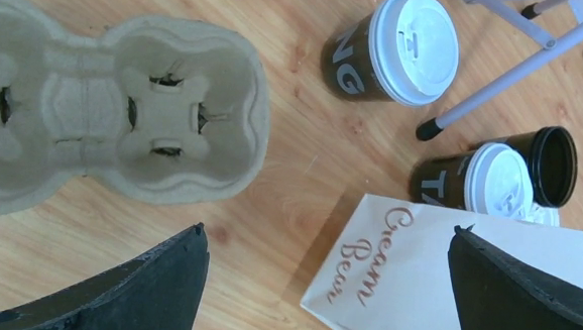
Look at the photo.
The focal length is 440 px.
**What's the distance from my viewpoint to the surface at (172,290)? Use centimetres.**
11.8 cm.

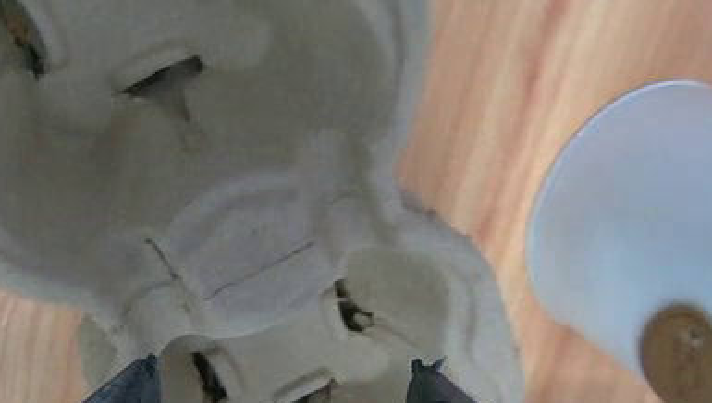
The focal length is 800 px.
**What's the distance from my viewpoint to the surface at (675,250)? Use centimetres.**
25.1 cm.

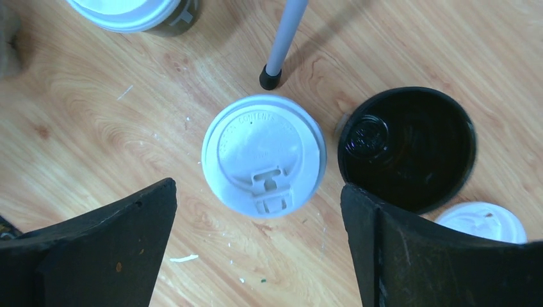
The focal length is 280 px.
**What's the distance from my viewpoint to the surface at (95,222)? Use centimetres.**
8.6 cm.

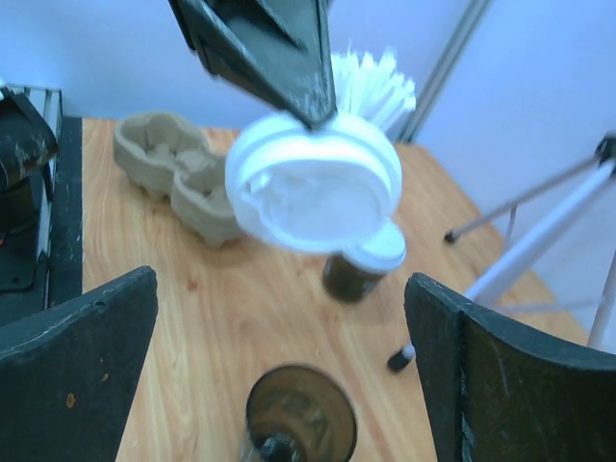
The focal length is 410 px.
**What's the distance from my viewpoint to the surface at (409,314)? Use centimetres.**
14.5 cm.

